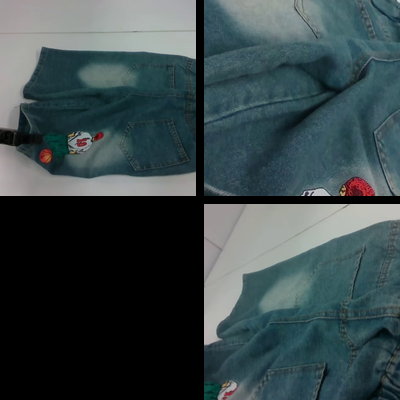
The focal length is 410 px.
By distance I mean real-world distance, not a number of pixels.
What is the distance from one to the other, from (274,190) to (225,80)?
0.249 feet

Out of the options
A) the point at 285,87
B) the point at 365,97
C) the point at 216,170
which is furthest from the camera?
the point at 365,97

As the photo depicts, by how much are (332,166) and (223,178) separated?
105mm

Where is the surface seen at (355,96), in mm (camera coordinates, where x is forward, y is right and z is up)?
(348, 44, 1)

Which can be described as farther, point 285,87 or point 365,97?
point 365,97

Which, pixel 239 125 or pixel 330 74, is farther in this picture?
pixel 330 74

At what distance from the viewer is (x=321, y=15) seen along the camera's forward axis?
1.403 ft

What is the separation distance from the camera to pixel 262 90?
28.1cm

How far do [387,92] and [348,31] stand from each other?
83mm

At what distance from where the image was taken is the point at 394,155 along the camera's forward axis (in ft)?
1.27

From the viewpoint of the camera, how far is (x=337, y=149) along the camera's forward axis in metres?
0.33

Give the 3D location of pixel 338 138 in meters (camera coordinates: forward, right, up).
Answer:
(0.337, 0.029, -0.033)

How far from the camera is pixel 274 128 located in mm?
285

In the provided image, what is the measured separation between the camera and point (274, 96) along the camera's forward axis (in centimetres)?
28.9

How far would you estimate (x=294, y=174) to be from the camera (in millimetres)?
280

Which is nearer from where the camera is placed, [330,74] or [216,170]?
[216,170]

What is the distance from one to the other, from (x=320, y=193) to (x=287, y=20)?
0.16 meters

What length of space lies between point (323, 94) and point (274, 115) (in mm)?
62

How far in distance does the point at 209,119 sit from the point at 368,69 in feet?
0.57

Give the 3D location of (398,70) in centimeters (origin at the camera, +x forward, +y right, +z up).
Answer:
(43.3, 10.0, 2.9)

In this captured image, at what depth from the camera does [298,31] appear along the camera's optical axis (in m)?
0.38

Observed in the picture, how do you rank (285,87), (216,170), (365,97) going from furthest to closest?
(365,97) → (285,87) → (216,170)

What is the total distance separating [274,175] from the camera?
266 mm
